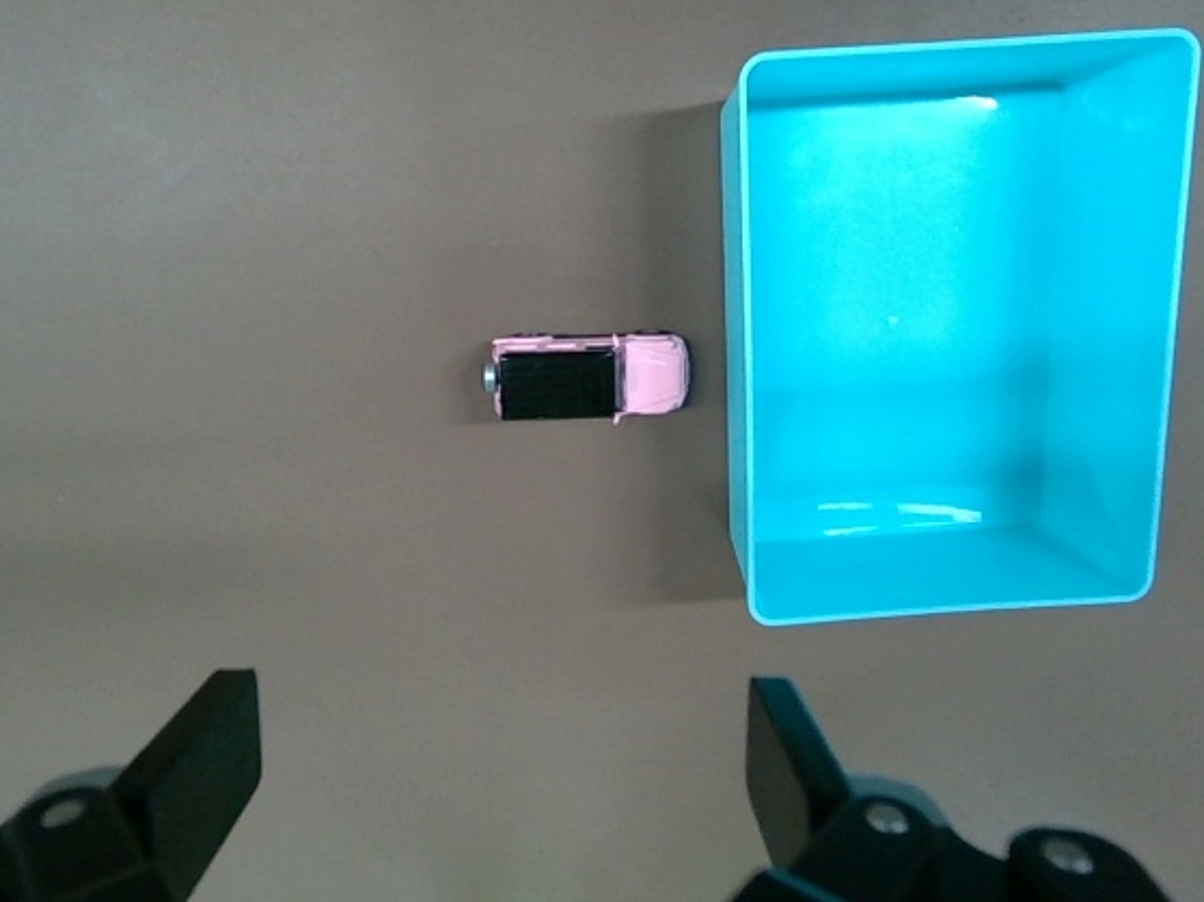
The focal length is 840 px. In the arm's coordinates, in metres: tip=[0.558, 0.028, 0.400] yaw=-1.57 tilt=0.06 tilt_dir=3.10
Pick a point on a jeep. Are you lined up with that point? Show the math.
Jeep: at (587, 380)
Where the gripper would land: (544, 382)
Gap right in the picture: about 0.027 m
Gap up in the picture: about 0.001 m
Picture right, in the arm's axes = (cos(yaw), sin(yaw)) = (cos(-1.57), sin(-1.57)) = (0.001, -1.000)
Picture up, in the arm's axes = (-sin(yaw), cos(yaw)) = (1.000, 0.001)
Move = gap right * picture right + gap up * picture up = 0.027 * (0.001, -1.000) + 0.001 * (1.000, 0.001) = (0.001, -0.027) m
Target = tip + move = (0.558, 0.028) + (0.001, -0.027) = (0.559, 0.001) m
Length of the move = sqrt(0.001^2 + (-0.027)^2) = 0.027 m
Lined up (within 0.02 m)? 0.027 >= 0.02, so no
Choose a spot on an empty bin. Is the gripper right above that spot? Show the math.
Empty bin: at (739, 342)
Where the gripper would land: (544, 382)
Gap right in the picture: about 0.115 m
Gap up in the picture: about 0.028 m
Picture right, in the arm's axes = (cos(yaw), sin(yaw)) = (cos(-1.57), sin(-1.57)) = (0.001, -1.000)
Picture up, in the arm's axes = (-sin(yaw), cos(yaw)) = (1.000, 0.001)
Move = gap right * picture right + gap up * picture up = 0.115 * (0.001, -1.000) + 0.028 * (1.000, 0.001) = (0.028, -0.115) m
Target = tip + move = (0.558, 0.028) + (0.028, -0.115) = (0.586, -0.087) m
Length of the move = sqrt(0.028^2 + (-0.115)^2) = 0.118 m
Lined up (within 0.02 m)? 0.118 >= 0.02, so no
